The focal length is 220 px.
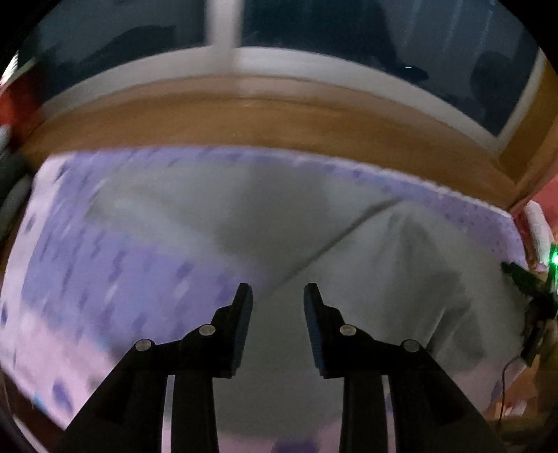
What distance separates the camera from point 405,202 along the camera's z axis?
241mm

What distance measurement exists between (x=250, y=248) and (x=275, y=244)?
2.4cm

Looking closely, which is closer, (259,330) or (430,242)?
(259,330)

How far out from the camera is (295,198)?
0.229 m

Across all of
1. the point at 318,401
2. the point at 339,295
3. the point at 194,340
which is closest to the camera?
the point at 194,340

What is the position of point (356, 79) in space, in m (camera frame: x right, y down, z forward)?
(0.123, -0.240, 0.252)

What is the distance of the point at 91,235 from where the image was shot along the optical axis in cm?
18.5

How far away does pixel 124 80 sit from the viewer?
9.08 inches

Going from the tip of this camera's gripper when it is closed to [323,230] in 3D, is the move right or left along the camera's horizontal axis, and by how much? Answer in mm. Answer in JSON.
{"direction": "right", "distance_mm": 47}

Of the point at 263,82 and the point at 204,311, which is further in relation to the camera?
the point at 263,82

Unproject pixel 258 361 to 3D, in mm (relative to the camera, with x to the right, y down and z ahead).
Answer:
(-15, 103, 153)

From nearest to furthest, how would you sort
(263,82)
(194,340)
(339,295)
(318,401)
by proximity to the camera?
(194,340), (318,401), (339,295), (263,82)

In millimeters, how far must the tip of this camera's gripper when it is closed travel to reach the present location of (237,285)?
62

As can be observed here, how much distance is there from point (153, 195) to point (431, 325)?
0.340 meters

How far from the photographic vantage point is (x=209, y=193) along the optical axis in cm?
22.2

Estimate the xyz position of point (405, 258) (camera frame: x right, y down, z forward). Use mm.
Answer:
(142, 26, 206)

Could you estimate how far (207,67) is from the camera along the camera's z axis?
24.2 cm

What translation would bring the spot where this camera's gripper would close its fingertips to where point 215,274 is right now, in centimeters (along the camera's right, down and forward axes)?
(-5.5, 0.1, 5.4)

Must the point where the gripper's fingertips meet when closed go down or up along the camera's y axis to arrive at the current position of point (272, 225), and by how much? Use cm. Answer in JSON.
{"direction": "up", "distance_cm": 4.4}

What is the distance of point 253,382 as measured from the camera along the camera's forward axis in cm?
14.3

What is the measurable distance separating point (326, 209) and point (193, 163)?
0.167 meters

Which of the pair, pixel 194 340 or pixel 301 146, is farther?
pixel 301 146

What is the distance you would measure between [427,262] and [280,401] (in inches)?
8.34

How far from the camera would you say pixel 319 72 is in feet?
0.820

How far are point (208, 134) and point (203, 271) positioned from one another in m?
0.178

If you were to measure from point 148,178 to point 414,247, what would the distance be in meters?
0.330

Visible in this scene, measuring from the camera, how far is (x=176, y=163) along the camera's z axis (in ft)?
0.783
